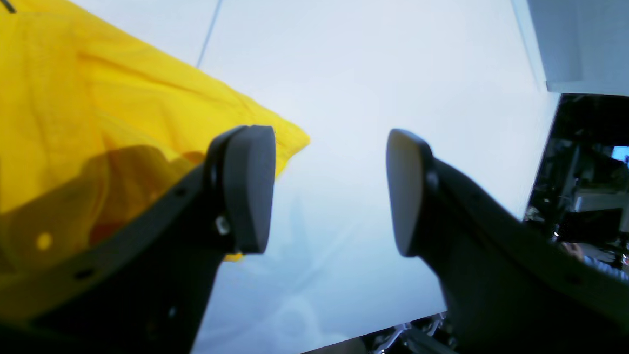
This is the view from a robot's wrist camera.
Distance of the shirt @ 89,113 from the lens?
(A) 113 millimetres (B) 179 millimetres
B
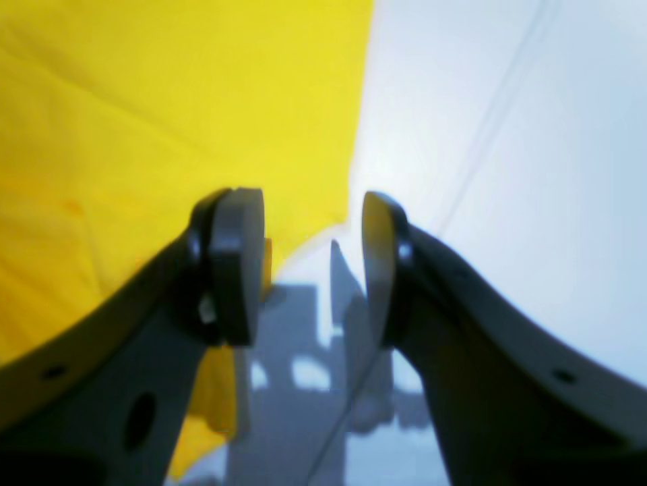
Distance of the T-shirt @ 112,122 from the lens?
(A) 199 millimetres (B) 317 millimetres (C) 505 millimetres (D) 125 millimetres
A
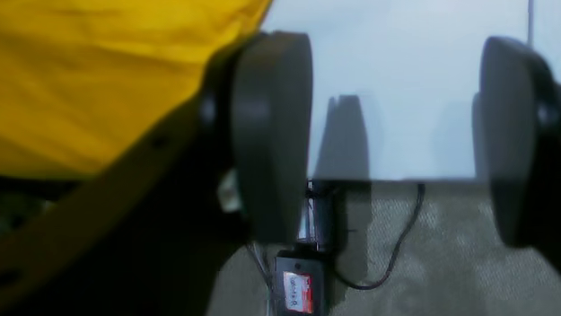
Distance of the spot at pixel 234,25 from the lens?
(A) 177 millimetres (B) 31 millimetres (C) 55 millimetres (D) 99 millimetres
A
